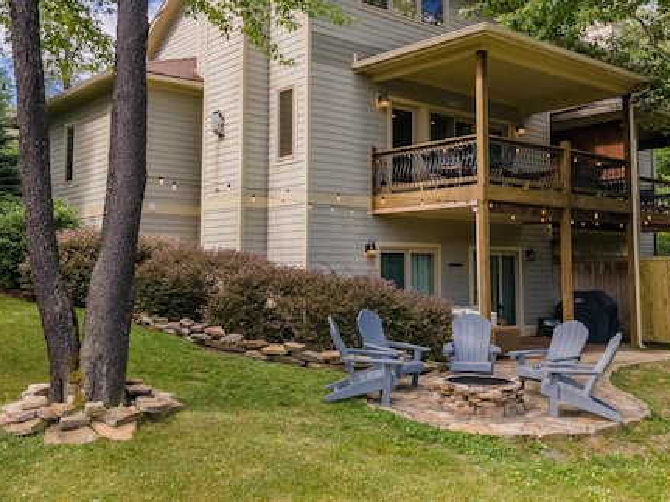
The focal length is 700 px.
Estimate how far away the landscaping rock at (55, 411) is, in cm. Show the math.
Opposite edges: (41, 418), (71, 404)
Real size ≈ 27.2 cm
Apparent size = √((71 − 41)² + (418 − 404)²) = 33 px
Distance = focal length × real size / apparent size = 700 × 27.2 / 33 = 577.0 cm
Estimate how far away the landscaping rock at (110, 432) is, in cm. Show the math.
Opposite edges: (90, 426), (136, 426)
Real size ≈ 37.5 cm
Apparent size = 136 − 90 = 46 px
Distance = focal length × real size / apparent size = 700 × 37.5 / 46 = 570.7 cm
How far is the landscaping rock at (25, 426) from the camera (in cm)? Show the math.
Opposite edges: (7, 432), (46, 422)
Real size ≈ 33.0 cm
Apparent size = √((46 − 7)² + (432 − 422)²) = 40 px
Distance = focal length × real size / apparent size = 700 × 33.0 / 40 = 577.5 cm
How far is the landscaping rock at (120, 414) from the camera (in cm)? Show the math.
Opposite edges: (101, 420), (138, 411)
Real size ≈ 31.9 cm
Apparent size = √((138 − 101)² + (420 − 411)²) = 38 px
Distance = focal length × real size / apparent size = 700 × 31.9 / 38 = 587.6 cm
